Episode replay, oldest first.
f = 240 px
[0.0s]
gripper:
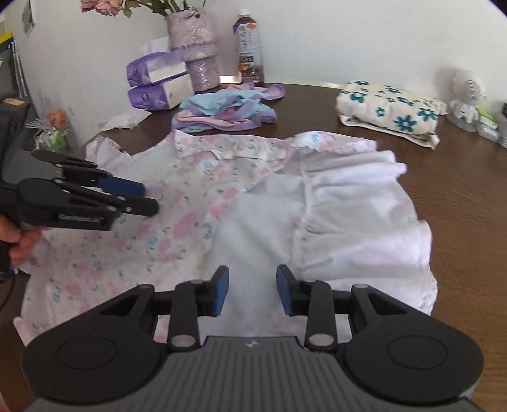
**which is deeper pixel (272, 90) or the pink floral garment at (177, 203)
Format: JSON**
{"answer": "pixel (272, 90)"}

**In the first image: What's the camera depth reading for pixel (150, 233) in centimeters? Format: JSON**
{"answer_cm": 21.1}

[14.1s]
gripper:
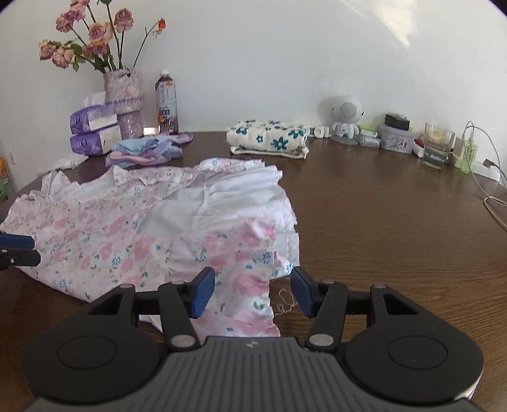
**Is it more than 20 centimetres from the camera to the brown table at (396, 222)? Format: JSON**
{"answer": true}

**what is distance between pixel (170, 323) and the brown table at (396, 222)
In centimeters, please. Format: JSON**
{"answer_cm": 29.6}

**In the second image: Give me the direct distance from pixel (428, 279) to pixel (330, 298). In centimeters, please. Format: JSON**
{"answer_cm": 18.2}

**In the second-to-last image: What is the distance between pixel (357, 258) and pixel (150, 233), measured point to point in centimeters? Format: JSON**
{"answer_cm": 18.1}

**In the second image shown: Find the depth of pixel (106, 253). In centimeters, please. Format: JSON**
{"answer_cm": 20.8}

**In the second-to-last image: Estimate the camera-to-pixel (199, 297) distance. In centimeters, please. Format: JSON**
{"answer_cm": 8.9}

